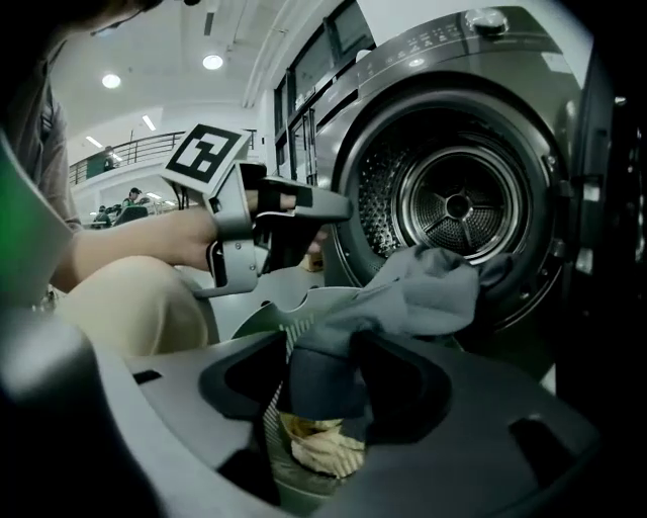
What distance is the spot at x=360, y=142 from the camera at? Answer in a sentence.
Its depth is about 29.2cm.
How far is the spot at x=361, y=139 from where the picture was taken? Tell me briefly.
Estimated at 28.8cm.
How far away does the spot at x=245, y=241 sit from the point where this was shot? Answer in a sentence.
That's 12.2cm.
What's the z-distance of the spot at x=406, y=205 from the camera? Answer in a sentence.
That's 65.4cm.
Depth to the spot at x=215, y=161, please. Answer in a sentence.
The spot at x=215, y=161 sits about 9.4cm away.
